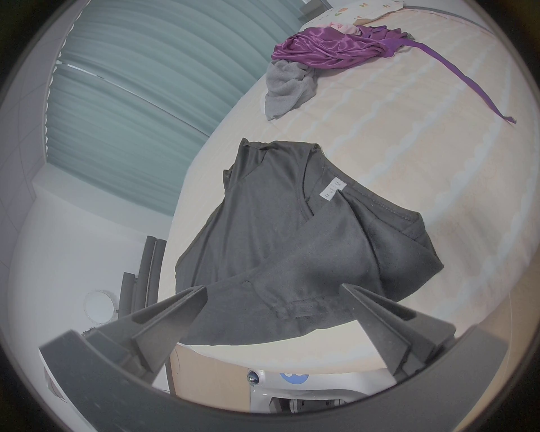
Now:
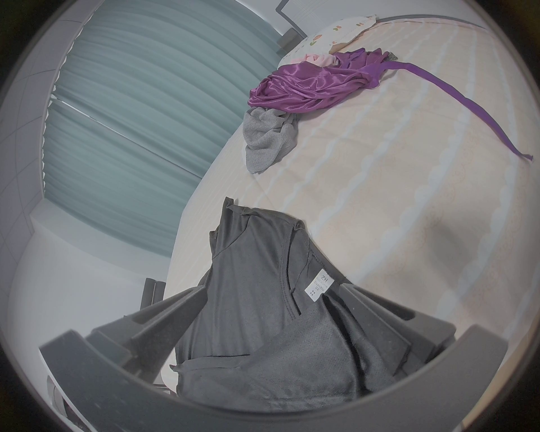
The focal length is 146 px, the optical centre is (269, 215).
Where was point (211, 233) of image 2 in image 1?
[225, 171]
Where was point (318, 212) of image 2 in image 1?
[333, 139]
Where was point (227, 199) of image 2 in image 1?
[244, 140]
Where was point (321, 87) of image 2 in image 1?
[343, 49]
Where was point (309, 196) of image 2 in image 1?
[325, 129]
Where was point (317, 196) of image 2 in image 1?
[332, 128]
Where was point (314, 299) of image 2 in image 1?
[328, 199]
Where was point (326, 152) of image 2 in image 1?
[342, 98]
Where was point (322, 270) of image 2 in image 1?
[336, 178]
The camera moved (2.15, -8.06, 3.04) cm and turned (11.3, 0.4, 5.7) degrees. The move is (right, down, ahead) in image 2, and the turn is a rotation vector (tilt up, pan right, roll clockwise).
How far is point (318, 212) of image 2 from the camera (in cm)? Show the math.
Match in image 1: (333, 139)
Lens distortion: too large to triangulate
Estimated depth ≈ 18.9 cm
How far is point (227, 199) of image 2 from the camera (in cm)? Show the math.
Match in image 1: (244, 140)
Lens distortion: too large to triangulate
Estimated depth ≈ 37.1 cm
